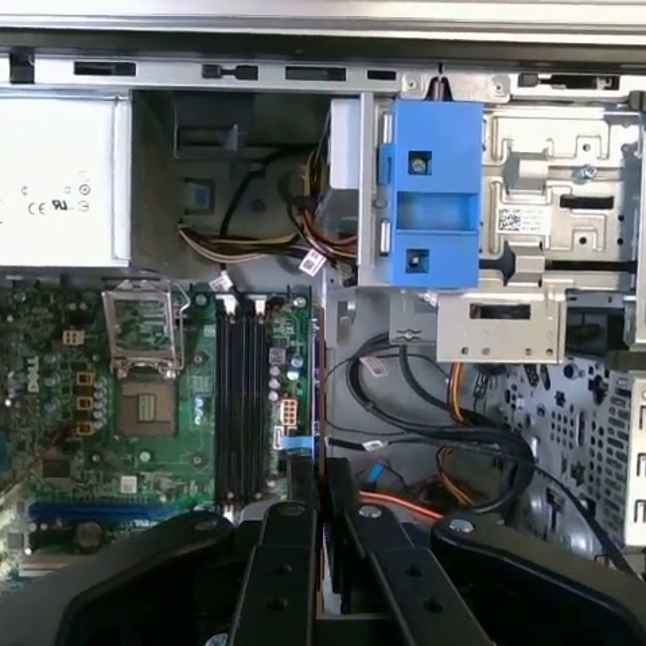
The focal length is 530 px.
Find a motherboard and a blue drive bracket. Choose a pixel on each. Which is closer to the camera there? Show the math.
Motherboard: at (148, 403), depth ~ 39.0 cm
Blue drive bracket: at (429, 168), depth ~ 23.3 cm
Comparison: 23.3 < 39.0
Closer to the camera: blue drive bracket
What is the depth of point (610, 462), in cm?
27.4
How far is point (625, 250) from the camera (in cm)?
24.7
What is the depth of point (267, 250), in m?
0.387
